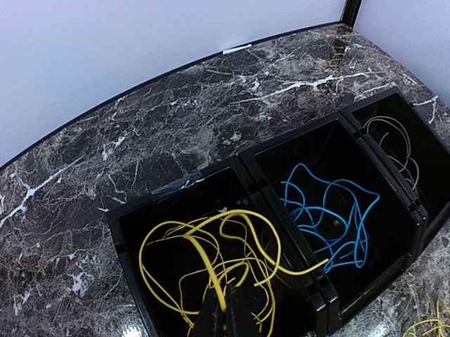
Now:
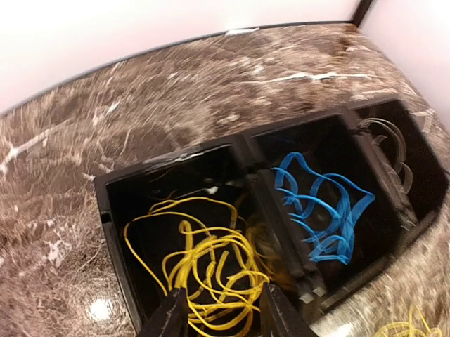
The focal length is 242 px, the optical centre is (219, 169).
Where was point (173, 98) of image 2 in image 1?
[176, 126]
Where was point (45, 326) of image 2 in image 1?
out of view
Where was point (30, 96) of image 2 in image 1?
[41, 139]
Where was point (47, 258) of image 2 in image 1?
[71, 289]
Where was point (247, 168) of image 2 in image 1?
[250, 188]
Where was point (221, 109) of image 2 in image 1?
[223, 130]
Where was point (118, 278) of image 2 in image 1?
[137, 304]
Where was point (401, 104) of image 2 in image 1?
[401, 98]
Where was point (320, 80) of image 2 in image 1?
[318, 86]
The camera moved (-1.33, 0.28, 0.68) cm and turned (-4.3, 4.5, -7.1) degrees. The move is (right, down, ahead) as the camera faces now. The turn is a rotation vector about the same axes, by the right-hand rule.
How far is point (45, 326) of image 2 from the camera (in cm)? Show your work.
Same point in image 1: out of view, so can't triangulate
Estimated depth ~ 17.0 cm
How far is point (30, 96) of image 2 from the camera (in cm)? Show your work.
Same point in image 1: (41, 139)
Lens distortion: too large to triangulate
Estimated depth ~ 30.3 cm
